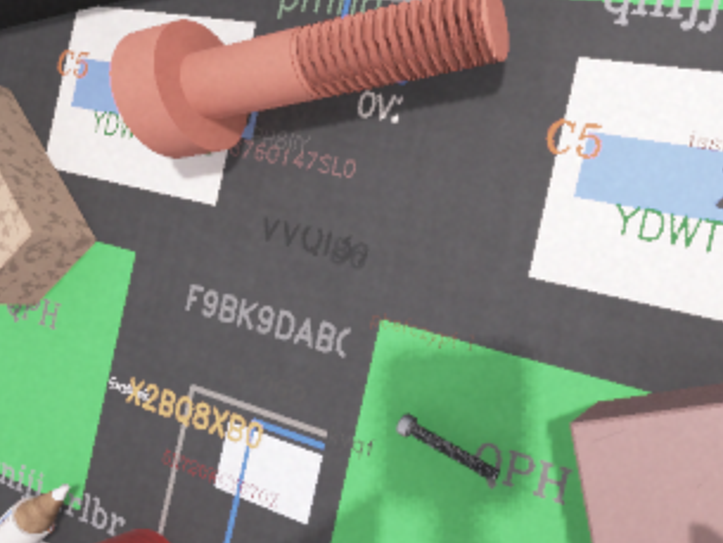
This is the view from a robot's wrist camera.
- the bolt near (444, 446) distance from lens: 175mm
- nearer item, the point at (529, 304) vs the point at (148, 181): the point at (529, 304)
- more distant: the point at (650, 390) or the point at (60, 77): the point at (60, 77)
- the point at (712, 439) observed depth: 113mm
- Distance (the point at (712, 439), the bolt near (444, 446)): 77mm
